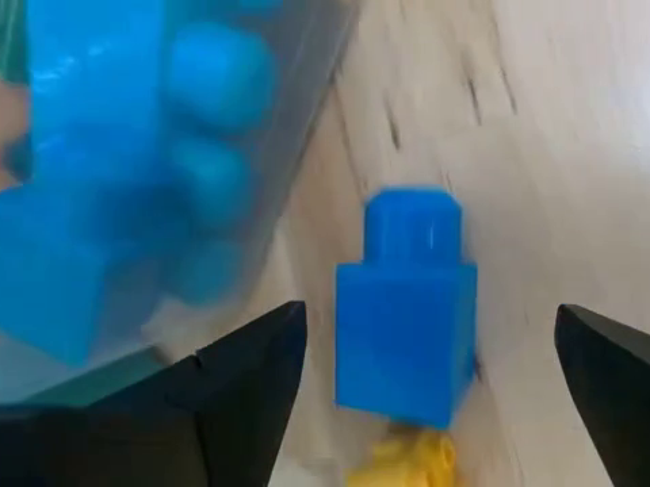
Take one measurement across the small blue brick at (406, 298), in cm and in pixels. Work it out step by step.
True size ≈ 6.1 cm
Endpoints: (406, 187), (406, 420)
Size in pixels = 420 - 187 = 233 px
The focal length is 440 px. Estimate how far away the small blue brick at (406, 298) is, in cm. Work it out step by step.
Depth = focal length × true size / size in pixels = 440 × 6.1 / 233 = 11.5 cm
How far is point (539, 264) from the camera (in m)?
0.126
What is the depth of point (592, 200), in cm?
11.9
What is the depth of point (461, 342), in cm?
11.7
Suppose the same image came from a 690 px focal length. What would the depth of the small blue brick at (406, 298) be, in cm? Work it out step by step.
Depth = focal length × true size / size in pixels = 690 × 6.1 / 233 = 18.1 cm
